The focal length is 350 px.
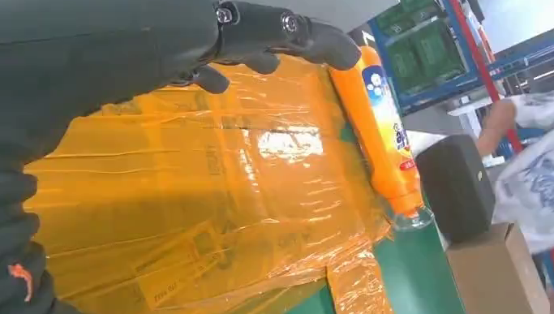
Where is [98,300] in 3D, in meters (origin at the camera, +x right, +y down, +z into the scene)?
(-0.108, 0.087, 0.210)

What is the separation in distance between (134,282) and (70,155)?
93 millimetres

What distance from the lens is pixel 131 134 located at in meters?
0.263

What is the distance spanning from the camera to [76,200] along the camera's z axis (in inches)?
8.57

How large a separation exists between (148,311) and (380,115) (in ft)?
1.409

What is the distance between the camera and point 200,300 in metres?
0.268

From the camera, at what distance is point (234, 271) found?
301mm

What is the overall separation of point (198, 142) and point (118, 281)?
0.134 m

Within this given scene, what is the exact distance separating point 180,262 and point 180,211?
0.039 meters

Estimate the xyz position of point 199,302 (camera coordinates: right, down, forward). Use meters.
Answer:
(-0.059, 0.112, 0.266)

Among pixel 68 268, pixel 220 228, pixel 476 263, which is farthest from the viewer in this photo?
pixel 476 263

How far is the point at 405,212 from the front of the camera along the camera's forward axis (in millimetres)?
553

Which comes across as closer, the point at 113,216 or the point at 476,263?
the point at 113,216

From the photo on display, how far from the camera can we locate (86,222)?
0.716ft

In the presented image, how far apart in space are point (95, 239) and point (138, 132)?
0.284 feet

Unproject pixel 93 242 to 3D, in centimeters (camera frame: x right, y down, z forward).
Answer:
(-11.5, 5.4, 21.8)

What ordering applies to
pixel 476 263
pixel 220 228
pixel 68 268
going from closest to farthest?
pixel 68 268 < pixel 220 228 < pixel 476 263

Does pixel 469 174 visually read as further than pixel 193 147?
Yes

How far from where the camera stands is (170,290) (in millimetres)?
250

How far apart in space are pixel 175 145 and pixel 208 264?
0.102 metres

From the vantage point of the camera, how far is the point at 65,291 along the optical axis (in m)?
0.198

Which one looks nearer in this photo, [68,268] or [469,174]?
[68,268]

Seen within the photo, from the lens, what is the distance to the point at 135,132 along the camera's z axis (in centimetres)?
26.5
